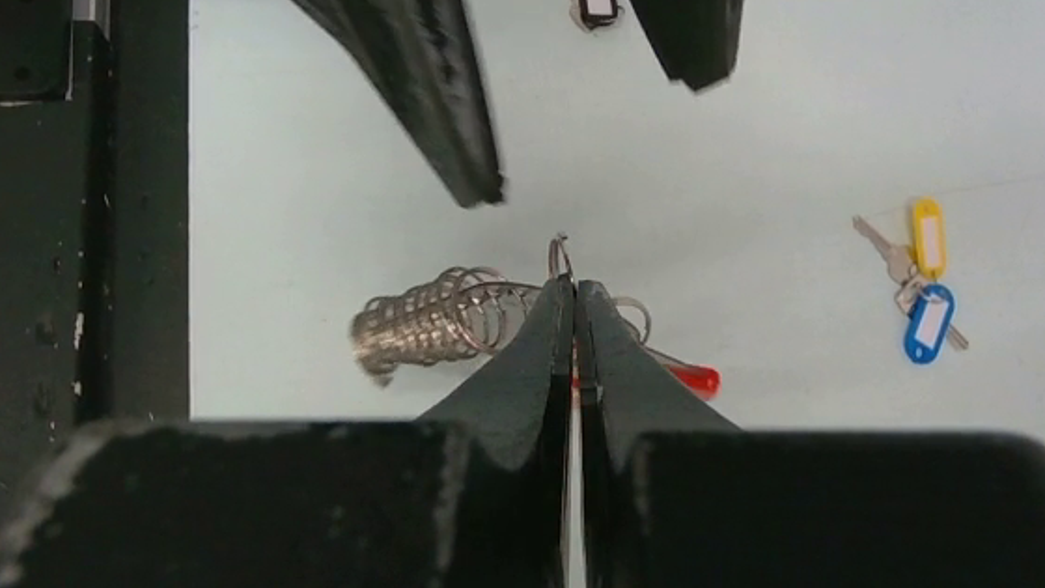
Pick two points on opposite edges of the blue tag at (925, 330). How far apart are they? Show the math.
Physical size ≈ 4.9 cm
Edge pixels: (914, 362), (943, 285)
Apparent size = √((943 - 914)² + (362 - 285)²) = 82 px
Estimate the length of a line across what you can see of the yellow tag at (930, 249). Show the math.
Physical size ≈ 4.9 cm
Edge pixels: (925, 198), (934, 279)
Apparent size = √((934 - 925)² + (279 - 198)²) = 81 px
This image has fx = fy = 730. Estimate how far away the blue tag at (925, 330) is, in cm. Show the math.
Distance from the camera = focal length · physical size / apparent size = 730 · 4.9 / 82 = 43.6 cm
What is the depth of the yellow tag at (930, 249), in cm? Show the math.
Distance from the camera = focal length · physical size / apparent size = 730 · 4.9 / 81 = 44.2 cm
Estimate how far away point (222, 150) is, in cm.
35.1
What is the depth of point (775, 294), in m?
0.405
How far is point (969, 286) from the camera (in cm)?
44.1
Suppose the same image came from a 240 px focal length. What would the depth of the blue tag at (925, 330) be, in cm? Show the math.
Distance from the camera = focal length · physical size / apparent size = 240 · 4.9 / 82 = 14.3 cm
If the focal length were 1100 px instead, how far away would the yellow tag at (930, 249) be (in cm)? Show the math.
Distance from the camera = focal length · physical size / apparent size = 1100 · 4.9 / 81 = 66.5 cm
